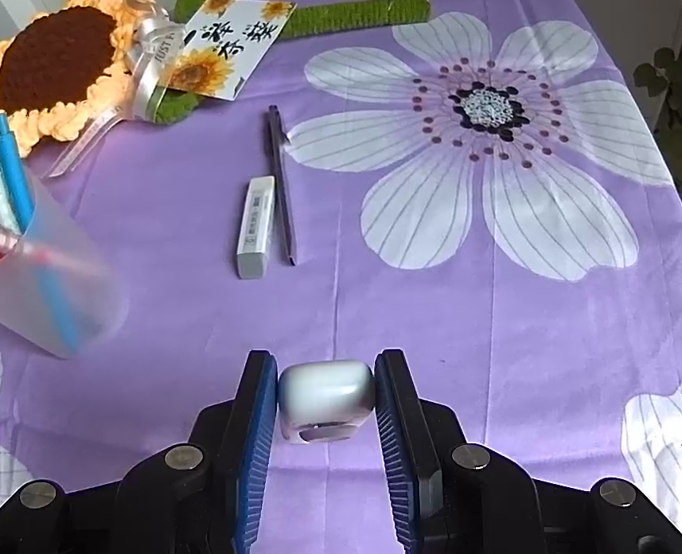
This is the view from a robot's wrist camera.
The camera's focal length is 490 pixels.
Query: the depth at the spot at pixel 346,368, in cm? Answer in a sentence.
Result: The depth of the spot at pixel 346,368 is 11.9 cm.
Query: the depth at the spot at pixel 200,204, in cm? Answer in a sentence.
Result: The depth of the spot at pixel 200,204 is 30.0 cm.
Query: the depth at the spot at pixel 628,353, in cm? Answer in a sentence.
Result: The depth of the spot at pixel 628,353 is 20.8 cm.
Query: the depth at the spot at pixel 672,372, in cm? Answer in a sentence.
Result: The depth of the spot at pixel 672,372 is 19.8 cm.
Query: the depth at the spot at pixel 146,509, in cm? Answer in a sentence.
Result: The depth of the spot at pixel 146,509 is 6.6 cm.
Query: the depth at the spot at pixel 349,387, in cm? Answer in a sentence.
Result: The depth of the spot at pixel 349,387 is 11.6 cm.
